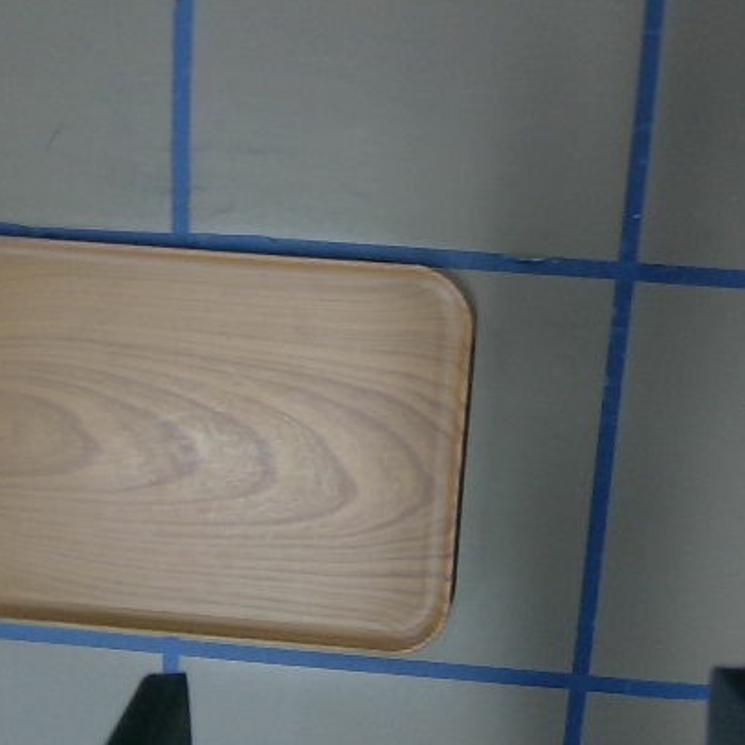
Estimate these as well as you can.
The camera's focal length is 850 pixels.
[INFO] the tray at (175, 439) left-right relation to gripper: Left.
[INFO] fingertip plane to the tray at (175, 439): 0.321 m.
